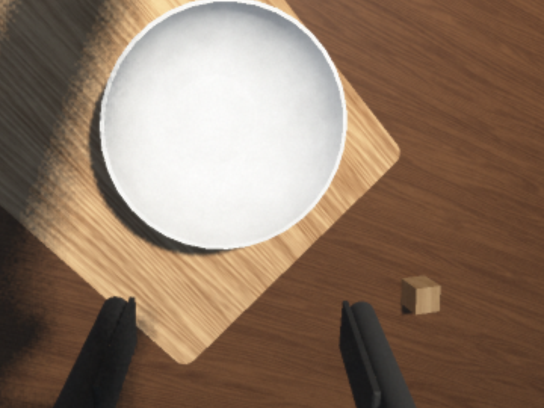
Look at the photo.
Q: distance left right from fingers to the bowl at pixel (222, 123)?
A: left 1.8cm
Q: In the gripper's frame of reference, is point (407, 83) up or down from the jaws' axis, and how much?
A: up 1.5cm
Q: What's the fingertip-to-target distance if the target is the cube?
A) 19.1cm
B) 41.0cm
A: B) 41.0cm
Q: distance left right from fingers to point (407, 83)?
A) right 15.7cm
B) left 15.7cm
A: A) right 15.7cm
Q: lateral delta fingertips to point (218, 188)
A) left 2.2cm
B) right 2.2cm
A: A) left 2.2cm
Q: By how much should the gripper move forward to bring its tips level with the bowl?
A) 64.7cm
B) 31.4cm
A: B) 31.4cm
